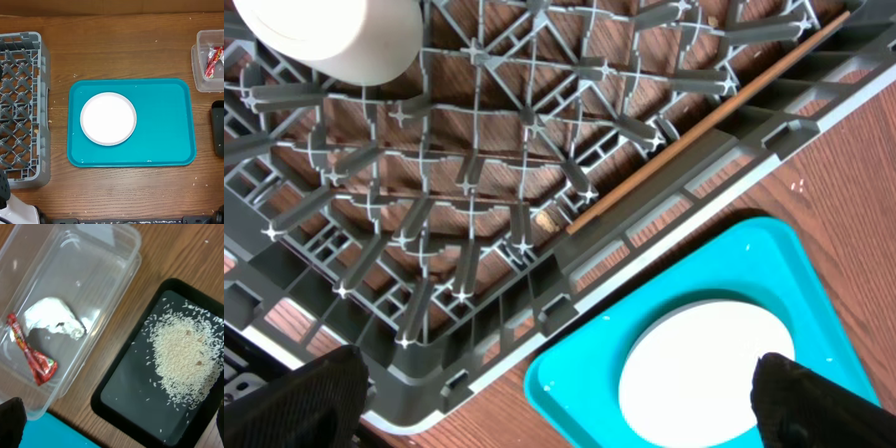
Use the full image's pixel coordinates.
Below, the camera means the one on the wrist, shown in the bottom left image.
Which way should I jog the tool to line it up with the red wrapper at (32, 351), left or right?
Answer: left
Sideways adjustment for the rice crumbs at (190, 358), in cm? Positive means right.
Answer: +12.8
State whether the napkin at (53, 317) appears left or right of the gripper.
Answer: left
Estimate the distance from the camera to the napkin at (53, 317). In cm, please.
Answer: 36.1
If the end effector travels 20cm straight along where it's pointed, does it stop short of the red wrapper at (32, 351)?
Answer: Yes
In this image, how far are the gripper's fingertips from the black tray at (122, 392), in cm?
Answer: 29.5
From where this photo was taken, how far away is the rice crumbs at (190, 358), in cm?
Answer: 37.1
